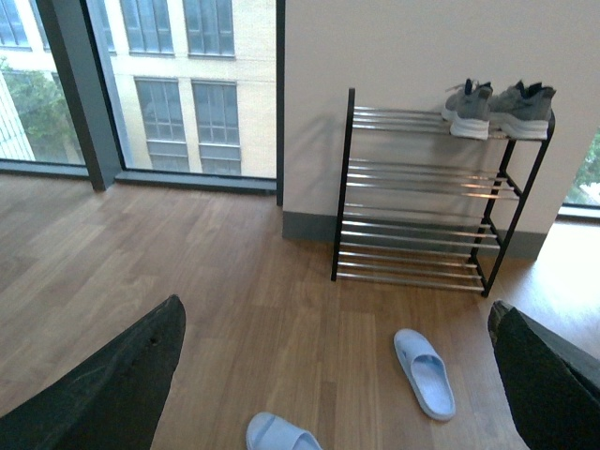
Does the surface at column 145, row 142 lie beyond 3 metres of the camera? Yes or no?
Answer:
No.
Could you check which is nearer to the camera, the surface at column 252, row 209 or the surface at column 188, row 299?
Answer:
The surface at column 188, row 299.
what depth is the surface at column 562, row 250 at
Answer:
1.31 metres.
